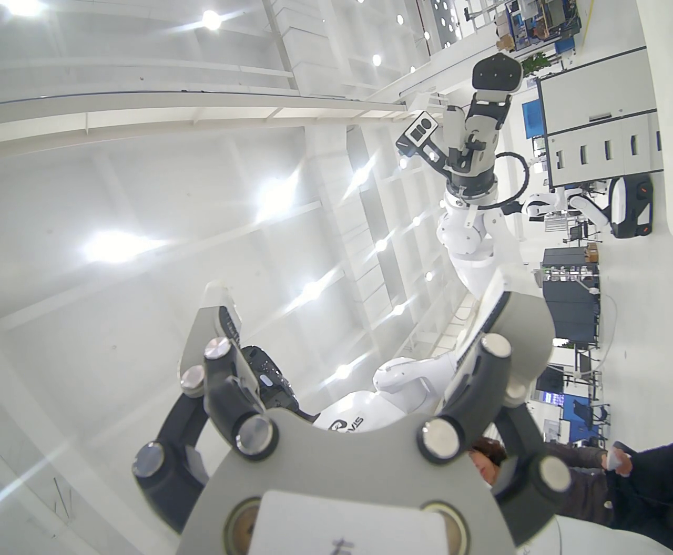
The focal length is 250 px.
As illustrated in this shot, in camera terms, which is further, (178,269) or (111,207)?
(178,269)

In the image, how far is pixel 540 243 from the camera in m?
4.66

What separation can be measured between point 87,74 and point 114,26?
1.698 feet

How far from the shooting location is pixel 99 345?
5.967 feet

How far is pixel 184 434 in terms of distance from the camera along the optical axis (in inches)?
2.74

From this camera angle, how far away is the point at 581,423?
11.714 feet

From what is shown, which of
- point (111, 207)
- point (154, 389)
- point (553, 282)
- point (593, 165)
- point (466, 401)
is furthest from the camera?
point (553, 282)

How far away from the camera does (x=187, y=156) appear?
2.30 m

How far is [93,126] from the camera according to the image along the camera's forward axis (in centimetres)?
162.7

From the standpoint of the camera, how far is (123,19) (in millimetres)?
1809

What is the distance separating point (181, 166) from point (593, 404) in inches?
252.75

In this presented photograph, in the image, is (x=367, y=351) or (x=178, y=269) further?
(x=367, y=351)

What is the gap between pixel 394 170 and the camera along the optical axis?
4812mm

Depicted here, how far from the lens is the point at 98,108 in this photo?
1.50 m

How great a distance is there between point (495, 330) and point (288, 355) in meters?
3.48

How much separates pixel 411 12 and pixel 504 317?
7195mm

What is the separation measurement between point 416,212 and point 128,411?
207.75 inches

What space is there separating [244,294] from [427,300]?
396.9 centimetres

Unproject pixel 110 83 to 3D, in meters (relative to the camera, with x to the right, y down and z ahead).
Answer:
(-1.858, -1.430, 1.799)

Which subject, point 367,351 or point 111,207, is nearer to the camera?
point 111,207

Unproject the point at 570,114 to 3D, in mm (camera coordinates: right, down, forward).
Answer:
(1478, -958, 1522)

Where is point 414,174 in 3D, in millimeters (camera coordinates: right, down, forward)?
(1537, -1858, 5246)

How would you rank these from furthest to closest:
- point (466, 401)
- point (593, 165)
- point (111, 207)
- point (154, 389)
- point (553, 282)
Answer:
1. point (553, 282)
2. point (154, 389)
3. point (111, 207)
4. point (593, 165)
5. point (466, 401)
